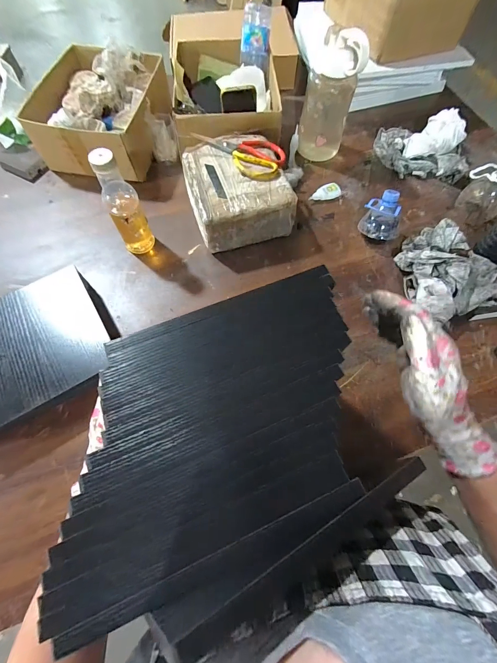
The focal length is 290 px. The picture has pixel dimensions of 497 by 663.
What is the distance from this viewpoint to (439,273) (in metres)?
0.575

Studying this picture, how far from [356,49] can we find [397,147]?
0.850 ft

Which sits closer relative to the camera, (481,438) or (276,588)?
(276,588)

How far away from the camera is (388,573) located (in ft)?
0.648

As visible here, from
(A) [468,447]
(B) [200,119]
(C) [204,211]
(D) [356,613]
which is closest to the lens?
(D) [356,613]

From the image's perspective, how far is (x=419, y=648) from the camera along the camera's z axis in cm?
15.6

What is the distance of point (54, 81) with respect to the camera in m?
0.685

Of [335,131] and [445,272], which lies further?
[335,131]

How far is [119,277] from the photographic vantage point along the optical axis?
61.0 cm

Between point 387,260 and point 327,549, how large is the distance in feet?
1.922

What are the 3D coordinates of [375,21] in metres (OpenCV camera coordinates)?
(0.293, -0.718, 0.676)

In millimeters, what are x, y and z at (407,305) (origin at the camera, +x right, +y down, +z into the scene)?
(155, -26, 284)

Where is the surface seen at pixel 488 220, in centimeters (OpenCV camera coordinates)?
(57.6, -26.6, 70.0)

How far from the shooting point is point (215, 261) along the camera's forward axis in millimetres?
637

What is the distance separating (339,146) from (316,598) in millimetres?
882

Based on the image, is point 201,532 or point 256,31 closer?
point 201,532

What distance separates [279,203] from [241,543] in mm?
553

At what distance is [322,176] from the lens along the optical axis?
749mm

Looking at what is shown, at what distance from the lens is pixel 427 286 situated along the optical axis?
57.7 centimetres

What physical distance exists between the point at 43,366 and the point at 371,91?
3.291ft

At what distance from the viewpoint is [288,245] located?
2.167 ft

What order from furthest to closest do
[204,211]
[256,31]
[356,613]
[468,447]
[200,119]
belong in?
1. [256,31]
2. [200,119]
3. [204,211]
4. [468,447]
5. [356,613]

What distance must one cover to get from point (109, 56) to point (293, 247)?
0.591 meters
